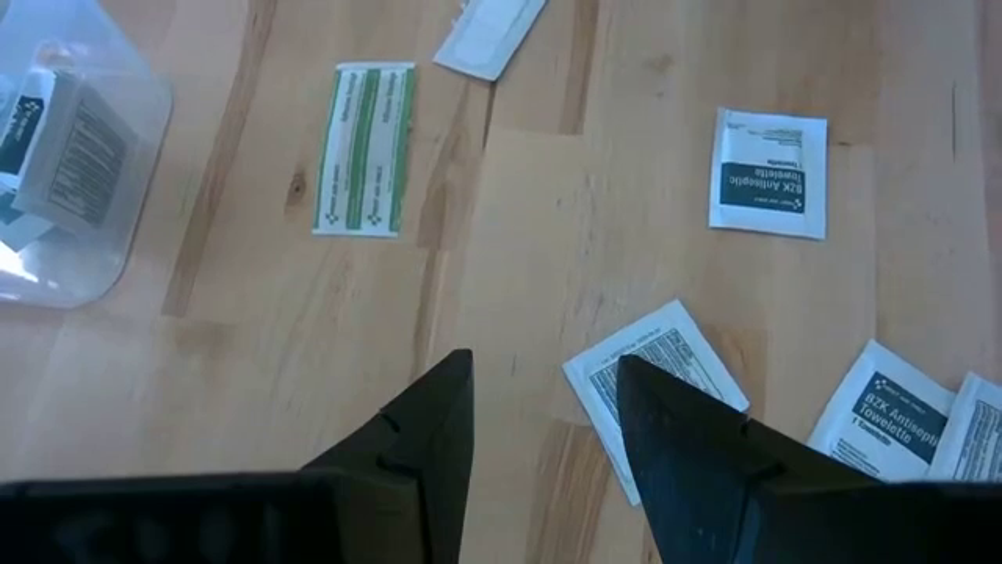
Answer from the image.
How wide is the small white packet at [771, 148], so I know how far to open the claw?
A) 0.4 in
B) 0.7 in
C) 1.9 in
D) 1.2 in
C
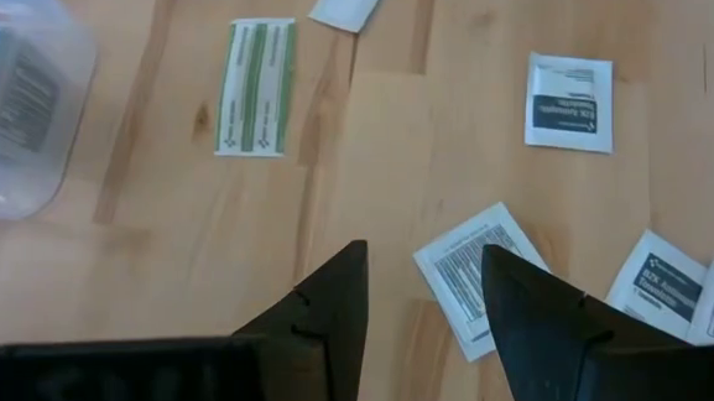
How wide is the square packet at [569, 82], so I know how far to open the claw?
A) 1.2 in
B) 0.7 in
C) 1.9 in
C
